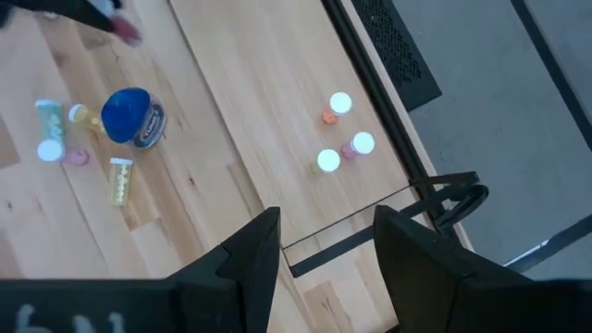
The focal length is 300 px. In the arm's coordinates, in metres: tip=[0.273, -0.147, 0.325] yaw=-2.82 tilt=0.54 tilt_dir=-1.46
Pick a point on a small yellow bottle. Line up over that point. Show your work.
Small yellow bottle: pixel (83, 116)
Where the gripper would land: (277, 219)
Error right in the picture ≈ -0.267 m
Error up in the picture ≈ 0.136 m
Picture right, in the arm's axes = (cos(yaw), sin(yaw)) = (cos(-2.82), sin(-2.82)) = (-0.949, -0.316)
Picture up, in the arm's axes = (-sin(yaw), cos(yaw)) = (0.316, -0.949)
Move = error right * picture right + error up * picture up = -0.267 * (-0.949, -0.316) + 0.136 * (0.316, -0.949) = (0.296, -0.045) m
New position = tip + move = (0.273, -0.147) + (0.296, -0.045) = (0.569, -0.192) m
Distance to move = sqrt(0.296^2 + (-0.045)^2) = 0.299 m
Lined up already (within 0.02 m)? 0.299 >= 0.02, so no
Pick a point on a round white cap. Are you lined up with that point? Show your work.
Round white cap: pixel (363, 142)
Where the gripper would land: (277, 219)
Error right in the picture ≈ 0.094 m
Error up in the picture ≈ 0.089 m
Picture right, in the arm's axes = (cos(yaw), sin(yaw)) = (cos(-2.82), sin(-2.82)) = (-0.949, -0.316)
Picture up, in the arm's axes = (-sin(yaw), cos(yaw)) = (0.316, -0.949)
Move = error right * picture right + error up * picture up = 0.094 * (-0.949, -0.316) + 0.089 * (0.316, -0.949) = (-0.061, -0.114) m
New position = tip + move = (0.273, -0.147) + (-0.061, -0.114) = (0.212, -0.261) m
Distance to move = sqrt((-0.061)^2 + (-0.114)^2) = 0.129 m
Lined up (within 0.02 m)? 0.129 >= 0.02, so no
